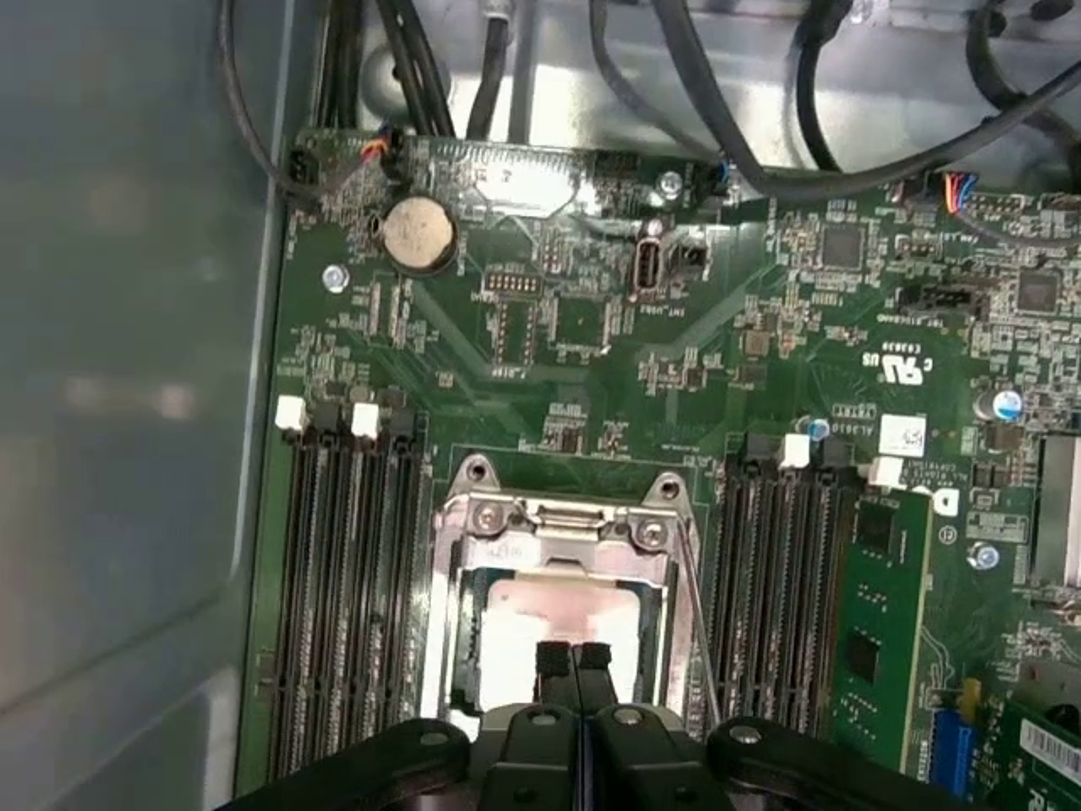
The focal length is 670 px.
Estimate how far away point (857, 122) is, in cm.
20.7
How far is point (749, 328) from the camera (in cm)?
19.4
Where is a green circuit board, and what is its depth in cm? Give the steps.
Position in the image: (857, 320)
Opposite edges: (284, 264), (1035, 527)
Span in pixels = sqrt((1035 - 284)**2 + (527 - 264)**2) = 796 px
Real span ~ 23.2 cm
Distance = focal length * real span / span in pixels = 670 * 23.2 / 796 = 19.5 cm
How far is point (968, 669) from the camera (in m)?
0.192
